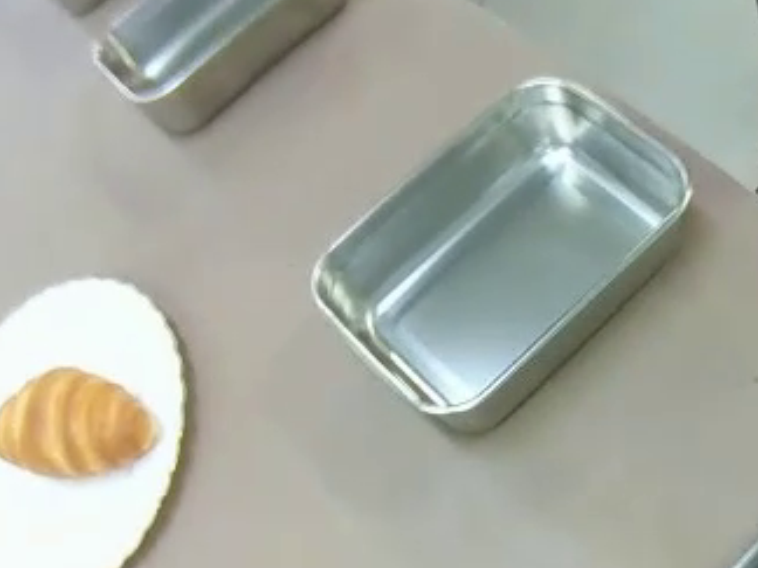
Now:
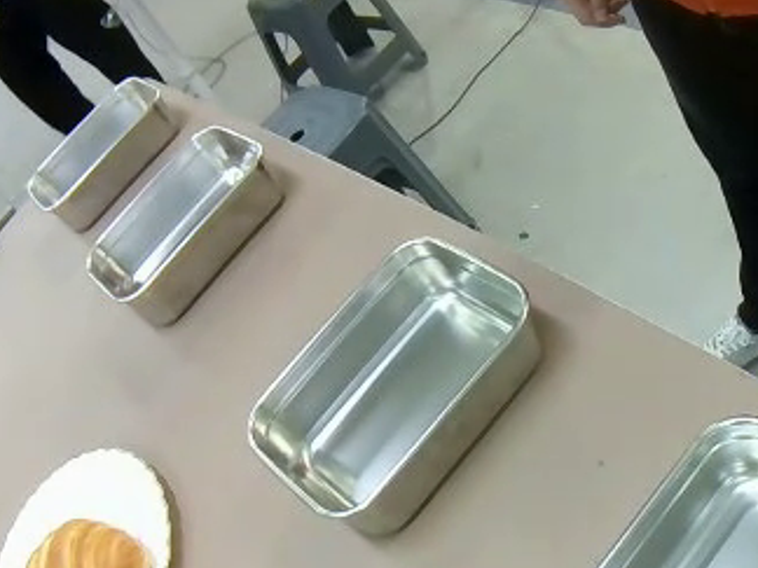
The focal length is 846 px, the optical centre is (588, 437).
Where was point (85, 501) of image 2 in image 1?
[71, 342]
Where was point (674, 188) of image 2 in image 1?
[692, 57]
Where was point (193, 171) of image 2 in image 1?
out of view
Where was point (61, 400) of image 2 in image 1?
[42, 213]
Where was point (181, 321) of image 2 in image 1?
[205, 131]
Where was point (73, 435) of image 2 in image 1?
[56, 258]
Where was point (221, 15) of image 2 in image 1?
out of view
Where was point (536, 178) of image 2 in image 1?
[545, 21]
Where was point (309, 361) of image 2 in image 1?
[396, 208]
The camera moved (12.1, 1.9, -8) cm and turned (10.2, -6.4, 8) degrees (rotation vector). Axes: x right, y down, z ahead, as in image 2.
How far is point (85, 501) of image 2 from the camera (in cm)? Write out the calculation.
In image 1: (71, 342)
Lens distortion: too large to triangulate
Depth by eye ≈ 60.4 cm
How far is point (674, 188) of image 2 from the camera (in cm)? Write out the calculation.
In image 1: (692, 57)
Lens distortion: too large to triangulate
Depth by eye ≈ 179.5 cm
